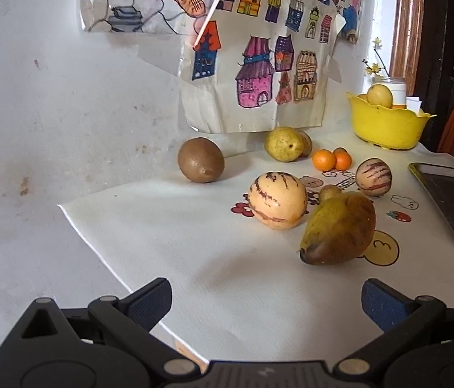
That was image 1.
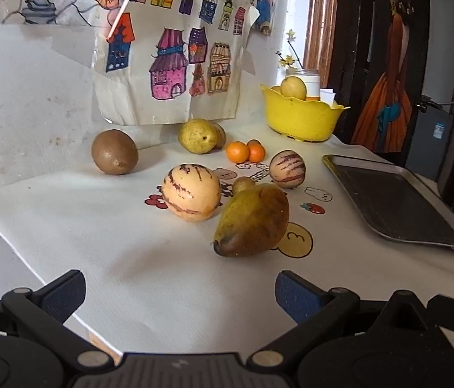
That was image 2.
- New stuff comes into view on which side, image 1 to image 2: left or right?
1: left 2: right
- 2
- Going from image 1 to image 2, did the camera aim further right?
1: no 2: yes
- 2
